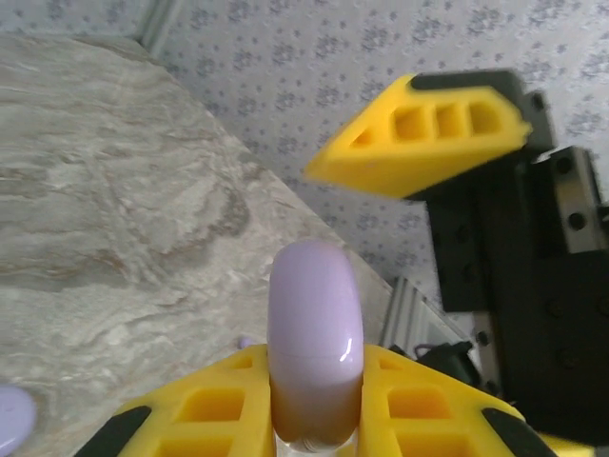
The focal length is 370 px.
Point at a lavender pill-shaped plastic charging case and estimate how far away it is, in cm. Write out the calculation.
Location: (316, 332)
Edges: (267, 346), (363, 346)
Apparent size = 363 - 267 = 96 px
Actual size: about 1.7 cm
Distance from the camera = focal length * actual size / apparent size = 370 * 1.7 / 96 = 6.6 cm
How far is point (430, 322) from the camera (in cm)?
76.2
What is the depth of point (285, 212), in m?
0.686
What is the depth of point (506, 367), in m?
0.102
